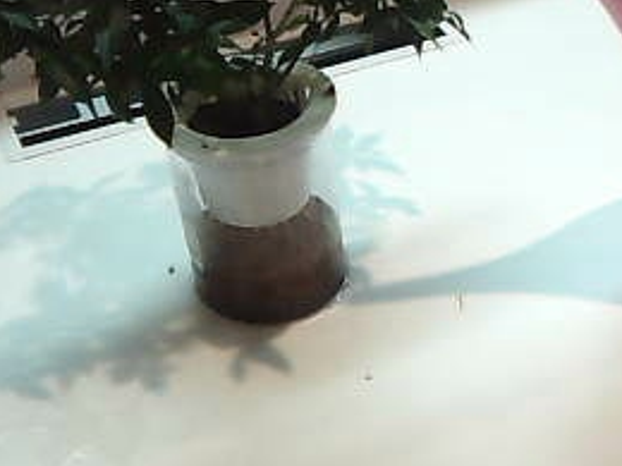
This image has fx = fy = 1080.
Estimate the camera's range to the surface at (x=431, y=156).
That's 84 cm.
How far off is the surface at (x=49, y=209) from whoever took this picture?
About 82 cm.
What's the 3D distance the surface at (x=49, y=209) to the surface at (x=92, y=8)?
Roughly 32 cm in a straight line.
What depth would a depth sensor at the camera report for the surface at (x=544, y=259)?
The camera is 73 cm from the surface at (x=544, y=259).
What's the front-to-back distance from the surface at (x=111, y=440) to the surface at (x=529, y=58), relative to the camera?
Just about 30 cm.
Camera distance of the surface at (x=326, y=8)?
About 56 cm from the camera.
